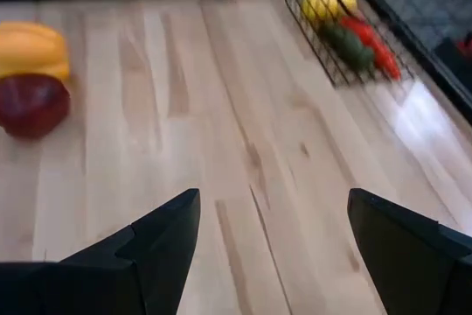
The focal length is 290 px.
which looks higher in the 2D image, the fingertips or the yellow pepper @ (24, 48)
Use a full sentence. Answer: The yellow pepper @ (24, 48) is higher in the 2D image.
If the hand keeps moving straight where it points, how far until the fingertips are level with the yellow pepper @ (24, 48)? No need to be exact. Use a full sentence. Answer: Only counting the approach direction, the yellow pepper @ (24, 48) is forward of the fingertip plane by 0.25 m.
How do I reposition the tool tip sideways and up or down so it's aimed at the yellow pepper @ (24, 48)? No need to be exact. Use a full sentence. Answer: In its own frame, the gripper should go toward the yellow pepper @ (24, 48) by 0.27 m to the left and 0.06 m up.
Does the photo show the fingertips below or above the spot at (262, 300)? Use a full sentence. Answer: In the photo, the fingertips are above the spot at (262, 300).
